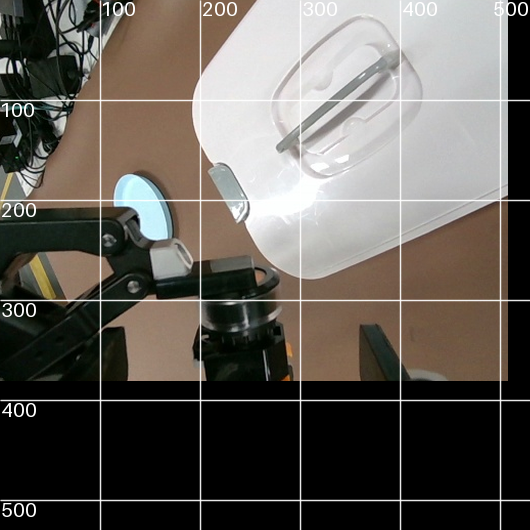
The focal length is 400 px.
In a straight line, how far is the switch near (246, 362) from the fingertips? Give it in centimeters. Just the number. 4.4
